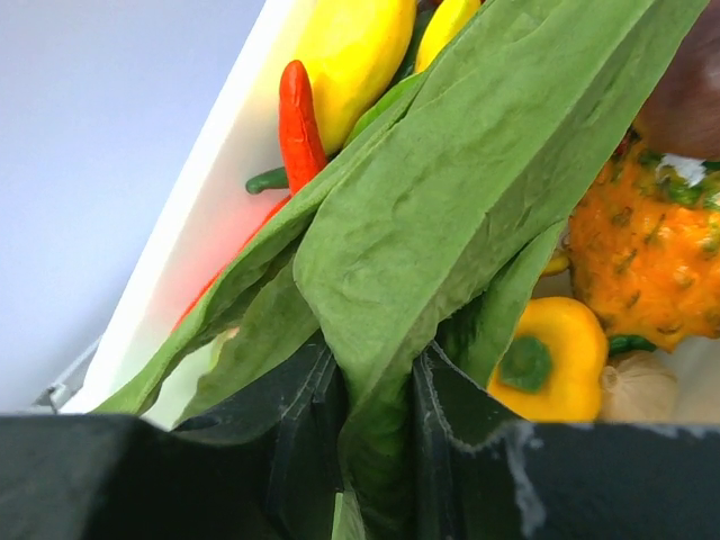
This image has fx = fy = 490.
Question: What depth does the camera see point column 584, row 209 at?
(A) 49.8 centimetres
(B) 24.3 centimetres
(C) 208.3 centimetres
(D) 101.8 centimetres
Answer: (B) 24.3 centimetres

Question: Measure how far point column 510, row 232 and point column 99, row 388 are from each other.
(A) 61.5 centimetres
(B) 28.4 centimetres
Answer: (B) 28.4 centimetres

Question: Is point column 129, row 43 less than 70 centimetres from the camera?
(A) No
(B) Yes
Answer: (B) Yes

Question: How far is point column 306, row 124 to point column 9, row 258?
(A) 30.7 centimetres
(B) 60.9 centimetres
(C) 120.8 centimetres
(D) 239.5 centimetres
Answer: (A) 30.7 centimetres

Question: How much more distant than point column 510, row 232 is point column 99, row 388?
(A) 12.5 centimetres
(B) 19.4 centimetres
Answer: (B) 19.4 centimetres

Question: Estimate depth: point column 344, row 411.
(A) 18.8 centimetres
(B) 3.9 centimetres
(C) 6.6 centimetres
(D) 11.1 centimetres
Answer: (D) 11.1 centimetres

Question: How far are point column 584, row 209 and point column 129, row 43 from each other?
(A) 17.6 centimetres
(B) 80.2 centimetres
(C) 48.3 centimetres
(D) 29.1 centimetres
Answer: (D) 29.1 centimetres

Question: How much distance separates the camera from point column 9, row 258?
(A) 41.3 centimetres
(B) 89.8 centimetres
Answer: (A) 41.3 centimetres

